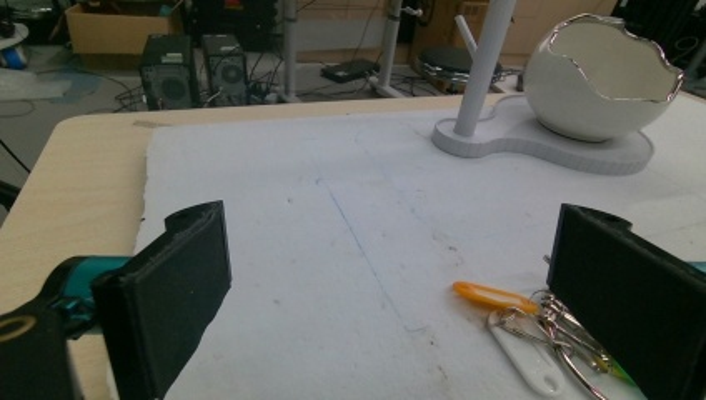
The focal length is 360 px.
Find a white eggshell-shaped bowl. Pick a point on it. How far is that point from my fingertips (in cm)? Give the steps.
Where the fingertips would meet: at (383, 223), depth ≈ 11.4 cm
White eggshell-shaped bowl: at (601, 79), depth ≈ 40.8 cm
Ahead = object depth − fingertip depth = 40.8 − 11.4 = 29.4 cm
Right of the fingertips ≈ 27.4 cm
Down from the fingertips ≈ -14.5 cm
Total distance = √(ahead² + right² + down²) = √(29.4² + 27.4² + (-14.5)²) = 42.7 cm
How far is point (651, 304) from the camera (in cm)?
6.7
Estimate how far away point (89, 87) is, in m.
1.852
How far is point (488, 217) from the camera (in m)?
0.280
